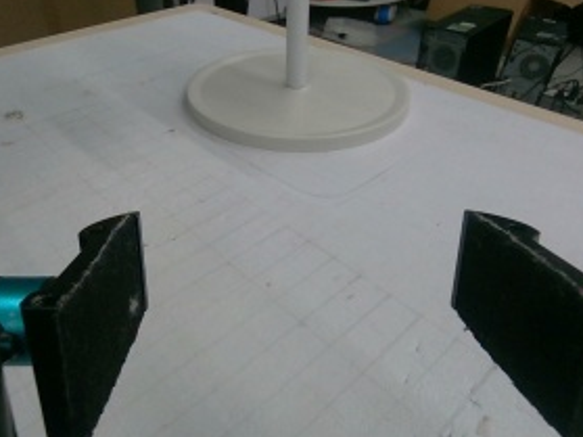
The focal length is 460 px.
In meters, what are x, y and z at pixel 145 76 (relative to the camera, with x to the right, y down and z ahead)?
(-0.157, -0.152, 0.476)

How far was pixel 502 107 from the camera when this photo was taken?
1.462 ft

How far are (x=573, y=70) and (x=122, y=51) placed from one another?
2.23 meters

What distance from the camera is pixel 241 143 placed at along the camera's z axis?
0.36m

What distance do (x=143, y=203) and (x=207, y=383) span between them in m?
0.15

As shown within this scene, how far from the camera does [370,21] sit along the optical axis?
9.223 ft

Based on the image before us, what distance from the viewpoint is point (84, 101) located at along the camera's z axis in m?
0.42

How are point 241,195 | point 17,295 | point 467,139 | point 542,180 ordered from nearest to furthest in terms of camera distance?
point 17,295, point 241,195, point 542,180, point 467,139

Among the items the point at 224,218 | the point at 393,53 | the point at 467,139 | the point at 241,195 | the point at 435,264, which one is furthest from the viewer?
the point at 393,53

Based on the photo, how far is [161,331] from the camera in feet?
0.72

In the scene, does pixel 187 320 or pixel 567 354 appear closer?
pixel 567 354

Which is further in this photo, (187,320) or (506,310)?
(187,320)

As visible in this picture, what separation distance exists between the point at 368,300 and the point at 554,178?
190 millimetres

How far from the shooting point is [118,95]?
1.432ft

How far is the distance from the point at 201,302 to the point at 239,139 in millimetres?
168

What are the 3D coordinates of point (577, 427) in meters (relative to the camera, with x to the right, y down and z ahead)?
(0.044, 0.032, 0.073)

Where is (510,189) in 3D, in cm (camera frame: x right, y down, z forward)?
(15.1, -2.0, 32.8)

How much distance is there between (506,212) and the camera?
306 millimetres

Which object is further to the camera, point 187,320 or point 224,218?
point 224,218

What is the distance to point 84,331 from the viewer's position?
0.07 m

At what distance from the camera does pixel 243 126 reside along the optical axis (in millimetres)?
367

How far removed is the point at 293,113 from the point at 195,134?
0.278ft

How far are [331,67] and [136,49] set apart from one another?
0.809 ft
